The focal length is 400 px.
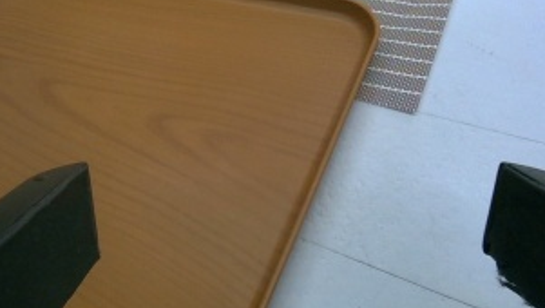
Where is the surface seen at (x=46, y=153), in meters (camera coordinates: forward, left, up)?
(0.237, 0.141, 0.001)

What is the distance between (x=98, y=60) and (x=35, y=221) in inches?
9.40

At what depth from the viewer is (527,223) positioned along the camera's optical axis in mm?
83

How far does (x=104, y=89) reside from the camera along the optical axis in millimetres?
260

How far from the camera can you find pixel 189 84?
25.1 cm

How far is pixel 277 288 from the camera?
0.18 meters

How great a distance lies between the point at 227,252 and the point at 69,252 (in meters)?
0.12

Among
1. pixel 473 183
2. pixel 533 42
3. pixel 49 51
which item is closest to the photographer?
pixel 473 183

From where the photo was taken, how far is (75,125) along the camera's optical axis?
24.6cm

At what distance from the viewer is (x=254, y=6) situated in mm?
281

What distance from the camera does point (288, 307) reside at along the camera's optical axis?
0.18 meters

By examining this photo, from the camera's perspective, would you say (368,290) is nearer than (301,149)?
Yes

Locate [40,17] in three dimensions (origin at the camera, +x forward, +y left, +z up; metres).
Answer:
(0.312, 0.191, 0.113)

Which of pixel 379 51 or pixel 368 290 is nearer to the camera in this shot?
pixel 368 290

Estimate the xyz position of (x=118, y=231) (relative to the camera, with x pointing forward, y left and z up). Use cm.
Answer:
(20.4, 8.1, -4.1)

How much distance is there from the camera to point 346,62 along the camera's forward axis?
243mm

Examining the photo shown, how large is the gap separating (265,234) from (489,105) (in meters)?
0.14

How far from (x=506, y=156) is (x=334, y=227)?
0.10 m

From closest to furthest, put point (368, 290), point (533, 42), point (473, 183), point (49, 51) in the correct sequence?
point (368, 290), point (473, 183), point (533, 42), point (49, 51)

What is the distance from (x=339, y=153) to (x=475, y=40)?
114mm

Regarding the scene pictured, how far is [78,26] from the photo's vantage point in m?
0.30

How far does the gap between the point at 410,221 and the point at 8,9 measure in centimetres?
35.7

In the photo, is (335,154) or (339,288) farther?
(335,154)
